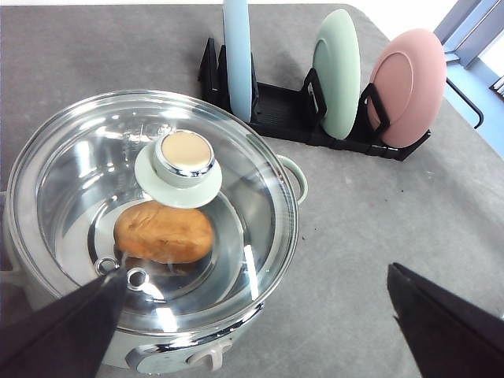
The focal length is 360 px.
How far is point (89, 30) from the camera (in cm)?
59.7
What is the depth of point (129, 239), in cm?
33.7
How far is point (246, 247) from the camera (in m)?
0.413
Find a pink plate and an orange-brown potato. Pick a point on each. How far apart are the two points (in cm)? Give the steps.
Pink plate: pixel (406, 87), depth ≈ 57.4 cm
Orange-brown potato: pixel (163, 231), depth ≈ 33.8 cm
Difference across the image ≈ 38.2 cm
Depth difference = 57.4 - 33.8 = 23.6 cm
Straight-line distance = √(difference across the image² + depth difference²) = √(38.2² + 23.6²) = 44.9 cm
